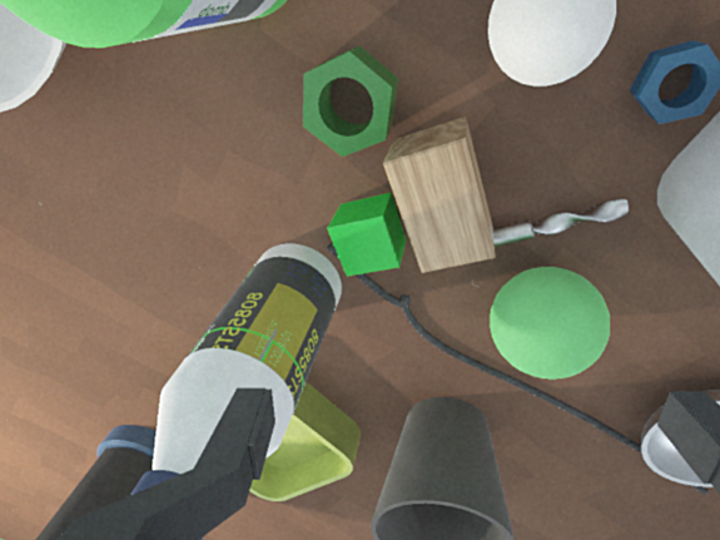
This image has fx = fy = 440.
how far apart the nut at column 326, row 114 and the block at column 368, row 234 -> 5.9 centimeters.
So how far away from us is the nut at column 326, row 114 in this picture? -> 20.4 centimeters.
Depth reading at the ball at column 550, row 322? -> 19.6 centimeters.
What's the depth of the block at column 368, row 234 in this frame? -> 21.5 centimeters.
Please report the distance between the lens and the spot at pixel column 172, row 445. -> 16.3 centimeters.
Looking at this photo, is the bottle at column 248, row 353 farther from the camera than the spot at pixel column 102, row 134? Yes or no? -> No.
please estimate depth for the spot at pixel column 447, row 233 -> 19.9 centimeters.
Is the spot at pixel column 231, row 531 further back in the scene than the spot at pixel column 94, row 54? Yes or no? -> Yes.
